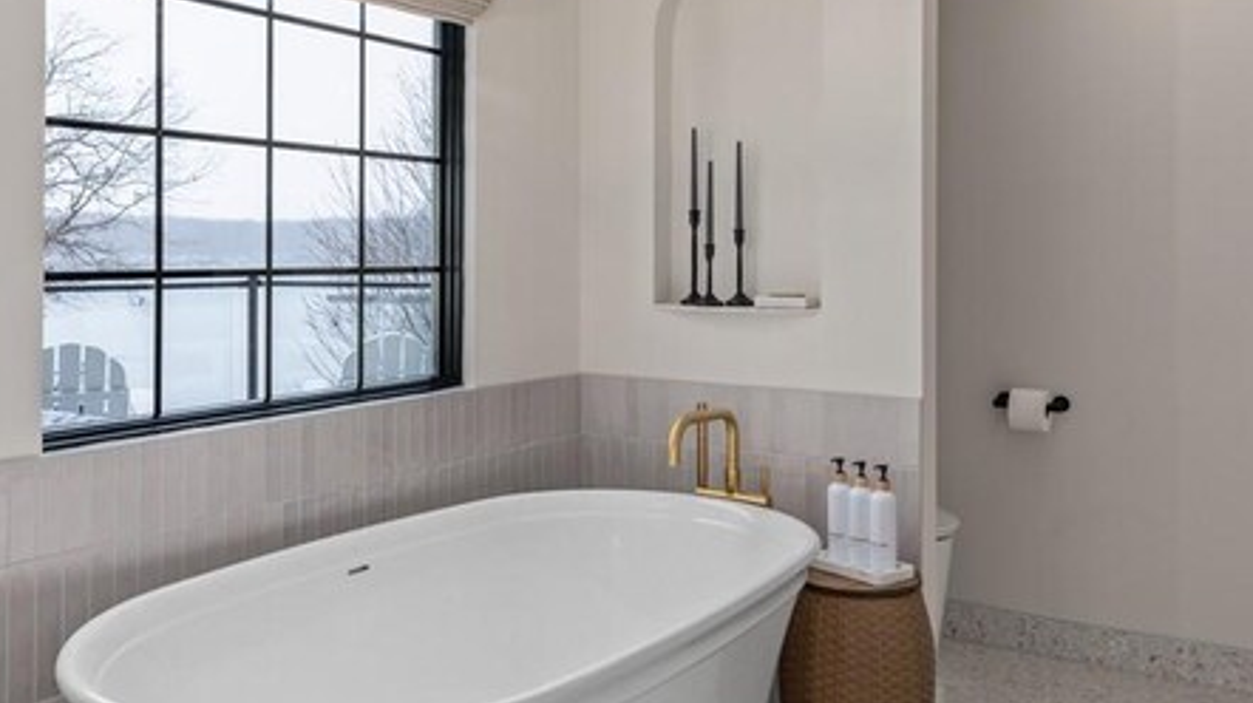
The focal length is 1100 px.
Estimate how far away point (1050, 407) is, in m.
3.490
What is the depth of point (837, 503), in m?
2.744
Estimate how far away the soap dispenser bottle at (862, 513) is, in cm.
270.0
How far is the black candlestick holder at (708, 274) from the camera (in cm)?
330.6
